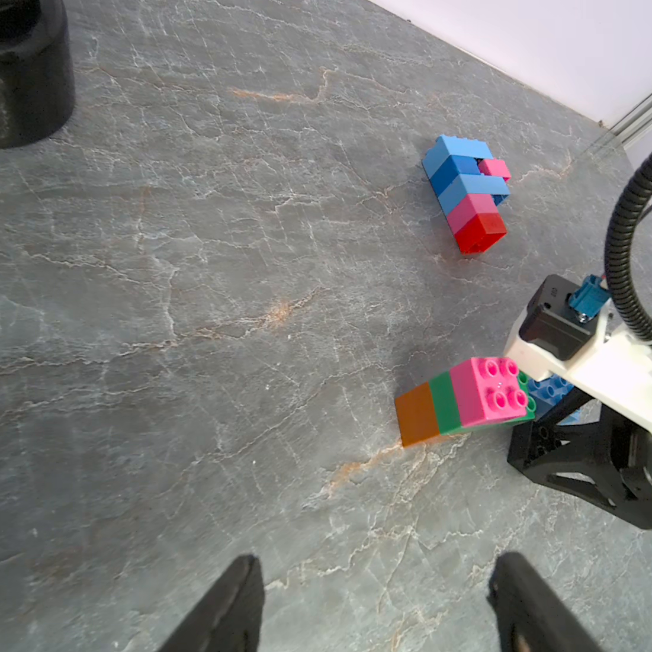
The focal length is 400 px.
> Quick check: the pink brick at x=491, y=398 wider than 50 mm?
no
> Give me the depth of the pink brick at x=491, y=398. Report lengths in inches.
8.1 in
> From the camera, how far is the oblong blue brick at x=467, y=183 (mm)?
353 mm
